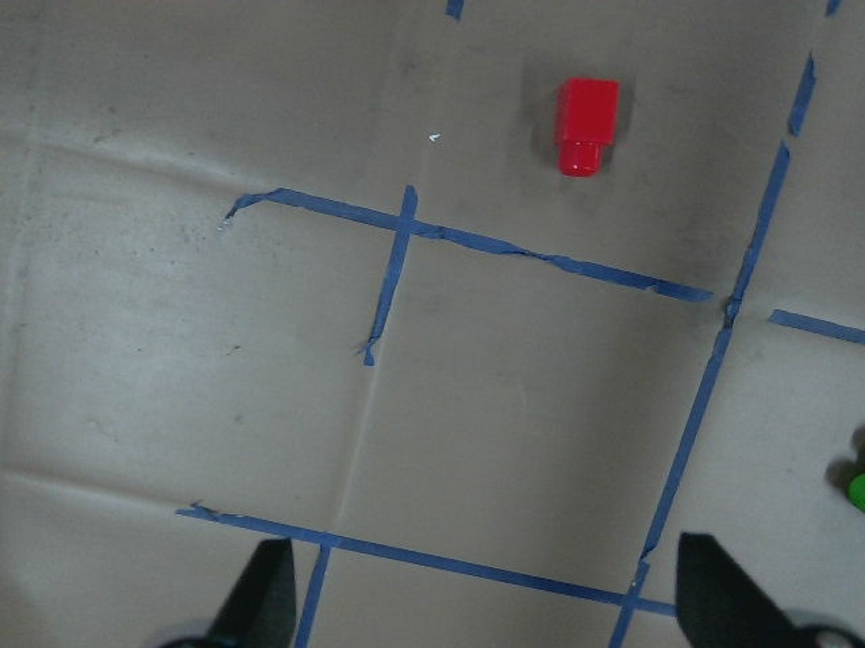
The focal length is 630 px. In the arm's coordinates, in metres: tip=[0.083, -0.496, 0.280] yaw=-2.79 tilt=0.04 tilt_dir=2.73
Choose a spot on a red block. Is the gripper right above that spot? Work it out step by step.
Red block: at (587, 100)
Where the gripper would land: (442, 351)
Error right in the image ≈ 0.090 m
Error up in the image ≈ 0.160 m
Image right, in the arm's axes = (cos(yaw), sin(yaw)) = (cos(-2.79), sin(-2.79)) = (-0.939, -0.344)
Image up, in the arm's axes = (-sin(yaw), cos(yaw)) = (0.344, -0.939)
Move = error right × image right + error up × image up = 0.090 × (-0.939, -0.344) + 0.160 × (0.344, -0.939) = (-0.029, -0.181) m
Target = tip + move = (0.083, -0.496) + (-0.029, -0.181) = (0.054, -0.677) m
Distance to move = √((-0.029)² + (-0.181)²) = 0.183 m
Lined up (within 0.02 m)? 0.183 ≥ 0.02, so no
